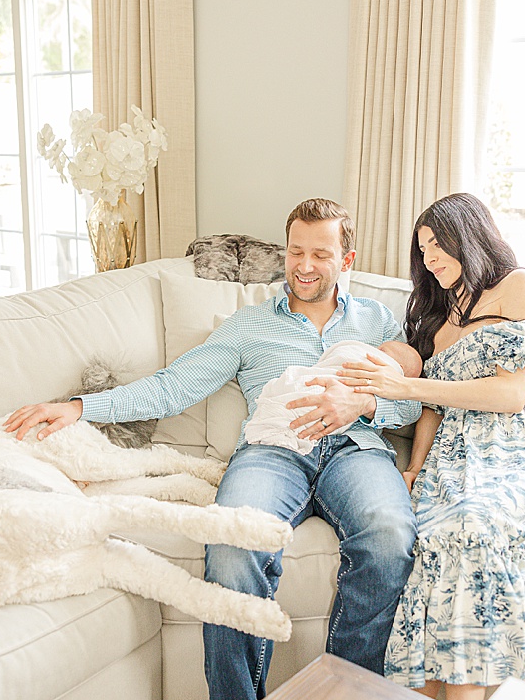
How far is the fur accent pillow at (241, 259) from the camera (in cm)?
271.3
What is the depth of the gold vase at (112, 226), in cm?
318.6
